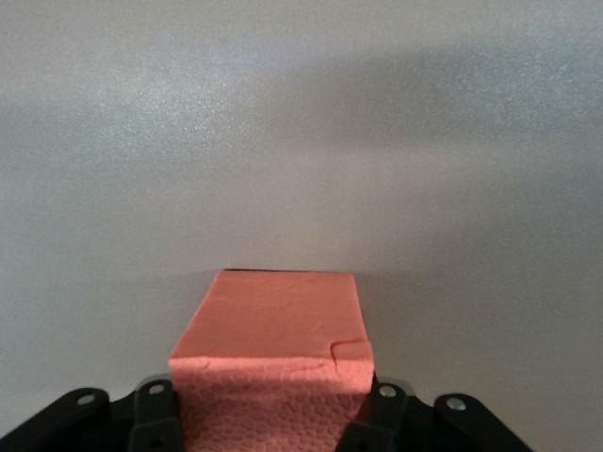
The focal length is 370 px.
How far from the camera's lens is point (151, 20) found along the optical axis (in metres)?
0.133

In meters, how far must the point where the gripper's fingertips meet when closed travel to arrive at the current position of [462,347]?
0.084

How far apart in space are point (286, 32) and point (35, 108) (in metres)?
0.106

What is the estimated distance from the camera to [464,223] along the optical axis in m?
0.150

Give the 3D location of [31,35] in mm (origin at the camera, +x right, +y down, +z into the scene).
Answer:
(-104, -74, 138)

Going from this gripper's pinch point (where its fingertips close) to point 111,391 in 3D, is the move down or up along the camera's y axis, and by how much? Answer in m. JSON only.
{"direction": "down", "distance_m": 0.023}

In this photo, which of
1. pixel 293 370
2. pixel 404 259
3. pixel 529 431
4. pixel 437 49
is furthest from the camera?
pixel 529 431

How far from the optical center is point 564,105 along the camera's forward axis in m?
0.133

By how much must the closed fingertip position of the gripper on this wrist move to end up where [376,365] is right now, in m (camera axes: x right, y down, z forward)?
(0.045, 0.003, 0.010)

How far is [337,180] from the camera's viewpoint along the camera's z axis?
0.148 m

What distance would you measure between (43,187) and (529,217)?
20.5cm

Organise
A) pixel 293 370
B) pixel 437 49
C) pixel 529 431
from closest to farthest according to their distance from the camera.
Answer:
pixel 293 370 → pixel 437 49 → pixel 529 431

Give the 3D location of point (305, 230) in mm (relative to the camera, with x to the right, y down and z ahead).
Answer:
(1, 0, 155)

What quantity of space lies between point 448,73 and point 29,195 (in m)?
0.181

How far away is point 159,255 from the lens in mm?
164

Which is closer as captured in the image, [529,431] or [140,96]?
[140,96]

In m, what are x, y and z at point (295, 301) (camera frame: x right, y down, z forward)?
(-0.003, 0.027, 0.137)

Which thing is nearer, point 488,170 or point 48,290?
point 488,170

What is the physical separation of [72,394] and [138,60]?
0.117m

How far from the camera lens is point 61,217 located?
16.1 cm

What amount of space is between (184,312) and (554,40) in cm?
18.5

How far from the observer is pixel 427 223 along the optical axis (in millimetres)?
151

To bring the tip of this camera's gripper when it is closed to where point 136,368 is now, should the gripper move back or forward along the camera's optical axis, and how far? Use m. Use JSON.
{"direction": "forward", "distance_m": 0.021}

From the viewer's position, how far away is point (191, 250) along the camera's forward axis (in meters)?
0.162

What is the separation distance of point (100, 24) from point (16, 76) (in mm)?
42

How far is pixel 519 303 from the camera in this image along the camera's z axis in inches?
6.27

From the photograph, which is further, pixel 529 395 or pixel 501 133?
pixel 529 395
